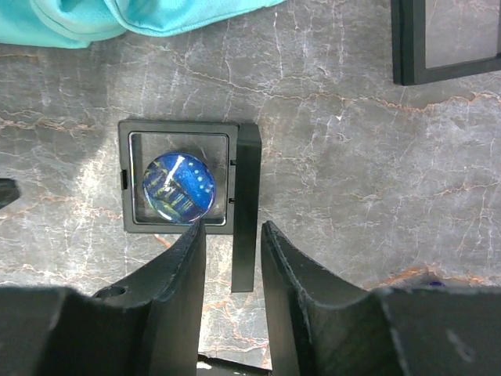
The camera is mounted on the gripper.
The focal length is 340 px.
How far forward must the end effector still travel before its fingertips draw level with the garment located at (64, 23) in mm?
About 67 mm.
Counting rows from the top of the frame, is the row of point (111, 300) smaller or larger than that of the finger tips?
Larger.
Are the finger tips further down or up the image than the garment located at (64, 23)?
Down.
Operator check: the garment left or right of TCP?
Left.
